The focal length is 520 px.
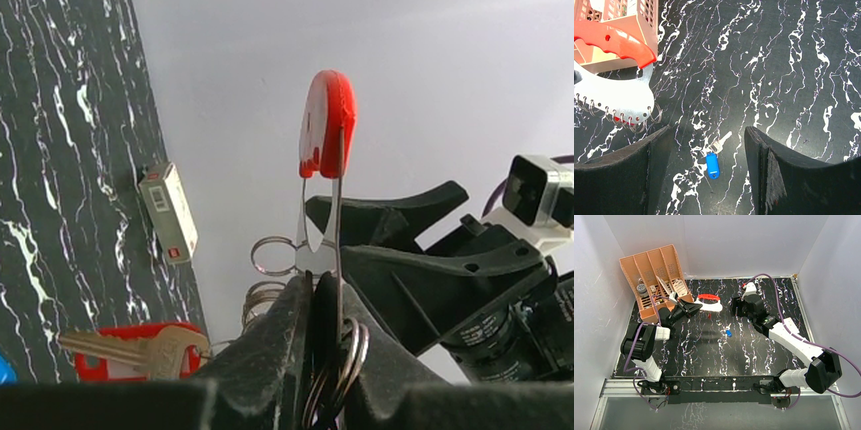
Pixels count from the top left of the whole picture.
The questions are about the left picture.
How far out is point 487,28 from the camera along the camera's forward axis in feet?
2.435

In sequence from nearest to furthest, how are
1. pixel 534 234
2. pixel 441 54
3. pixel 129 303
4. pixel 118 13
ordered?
pixel 534 234 < pixel 129 303 < pixel 118 13 < pixel 441 54

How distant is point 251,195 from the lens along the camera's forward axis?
806 mm

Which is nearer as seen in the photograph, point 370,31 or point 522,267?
point 522,267

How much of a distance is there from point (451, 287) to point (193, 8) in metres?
0.628

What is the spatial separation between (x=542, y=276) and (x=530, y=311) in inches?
2.87

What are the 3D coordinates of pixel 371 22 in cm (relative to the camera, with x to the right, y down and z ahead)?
(12.4, -28.1, 75.5)

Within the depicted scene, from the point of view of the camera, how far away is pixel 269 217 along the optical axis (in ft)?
2.655

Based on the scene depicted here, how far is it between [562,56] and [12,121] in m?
0.717

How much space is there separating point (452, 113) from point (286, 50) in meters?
0.263

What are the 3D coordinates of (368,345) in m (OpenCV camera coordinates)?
(0.015, 0.024, 0.093)

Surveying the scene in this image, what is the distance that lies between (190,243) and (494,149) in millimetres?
465

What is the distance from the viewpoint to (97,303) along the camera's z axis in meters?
0.464

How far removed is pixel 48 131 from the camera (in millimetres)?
435

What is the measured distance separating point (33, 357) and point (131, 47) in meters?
0.453

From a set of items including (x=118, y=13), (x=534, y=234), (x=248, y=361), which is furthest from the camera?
(x=118, y=13)

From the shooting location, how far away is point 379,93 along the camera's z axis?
0.769 meters

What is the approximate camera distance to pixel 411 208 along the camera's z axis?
14.23 inches

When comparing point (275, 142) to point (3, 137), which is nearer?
point (3, 137)

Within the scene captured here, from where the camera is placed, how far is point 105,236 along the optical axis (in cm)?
50.8

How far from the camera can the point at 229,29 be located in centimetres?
77.1

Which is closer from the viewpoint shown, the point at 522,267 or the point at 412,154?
the point at 522,267

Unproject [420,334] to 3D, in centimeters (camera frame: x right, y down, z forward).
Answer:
(7.8, 7.0, 29.8)
